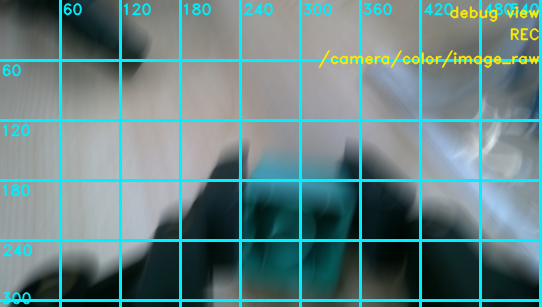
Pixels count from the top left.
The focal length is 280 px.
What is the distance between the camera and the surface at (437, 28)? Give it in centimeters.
Around 16.6 cm
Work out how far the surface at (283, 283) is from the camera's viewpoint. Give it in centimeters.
Around 7.3 cm
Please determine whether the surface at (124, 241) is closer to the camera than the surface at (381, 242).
No
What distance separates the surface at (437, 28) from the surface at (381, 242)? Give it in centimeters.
Around 15.5 cm
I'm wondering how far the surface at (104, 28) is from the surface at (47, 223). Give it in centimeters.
Around 8.5 cm
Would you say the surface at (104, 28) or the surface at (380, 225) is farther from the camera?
The surface at (104, 28)
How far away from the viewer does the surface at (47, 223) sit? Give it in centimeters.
Around 10.6 cm
